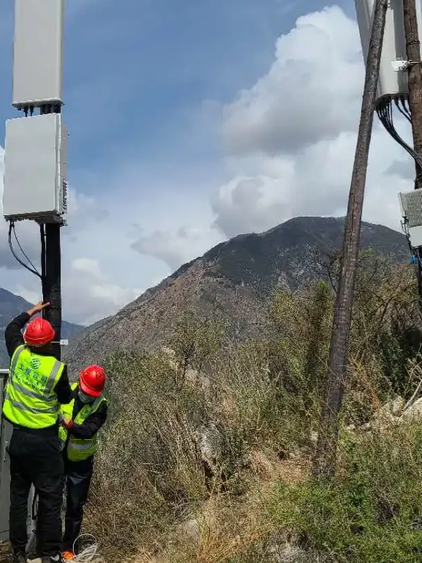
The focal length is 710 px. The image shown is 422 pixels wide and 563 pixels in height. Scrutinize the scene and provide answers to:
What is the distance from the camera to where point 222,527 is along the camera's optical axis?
483 cm

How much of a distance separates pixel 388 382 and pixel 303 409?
3.03 ft

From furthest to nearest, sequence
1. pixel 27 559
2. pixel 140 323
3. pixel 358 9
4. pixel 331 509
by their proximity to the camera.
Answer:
pixel 140 323, pixel 358 9, pixel 27 559, pixel 331 509

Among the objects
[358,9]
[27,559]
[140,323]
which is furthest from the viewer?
[140,323]

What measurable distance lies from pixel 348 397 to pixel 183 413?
165 centimetres

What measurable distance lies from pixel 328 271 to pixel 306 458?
457cm

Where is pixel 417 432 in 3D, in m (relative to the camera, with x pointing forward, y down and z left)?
(4.89, 0.99, -1.37)

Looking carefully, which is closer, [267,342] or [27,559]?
[27,559]

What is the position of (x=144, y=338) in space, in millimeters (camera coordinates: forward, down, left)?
(25455, 2012, 2387)

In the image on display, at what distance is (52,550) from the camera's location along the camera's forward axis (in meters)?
5.68

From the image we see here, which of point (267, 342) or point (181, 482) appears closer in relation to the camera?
point (181, 482)

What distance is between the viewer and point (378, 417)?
5.46 meters

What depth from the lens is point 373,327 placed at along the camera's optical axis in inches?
380

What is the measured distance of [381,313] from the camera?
32.6 ft

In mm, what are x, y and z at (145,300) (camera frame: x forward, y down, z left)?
(69663, 1798, 6421)

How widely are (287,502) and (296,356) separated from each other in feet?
14.8

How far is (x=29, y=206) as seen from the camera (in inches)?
261

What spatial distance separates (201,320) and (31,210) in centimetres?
541

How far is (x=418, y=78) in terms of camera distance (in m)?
8.58

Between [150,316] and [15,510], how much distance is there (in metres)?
25.4

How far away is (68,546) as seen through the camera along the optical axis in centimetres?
628

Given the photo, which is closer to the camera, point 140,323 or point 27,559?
point 27,559

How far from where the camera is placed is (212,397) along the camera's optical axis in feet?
24.6
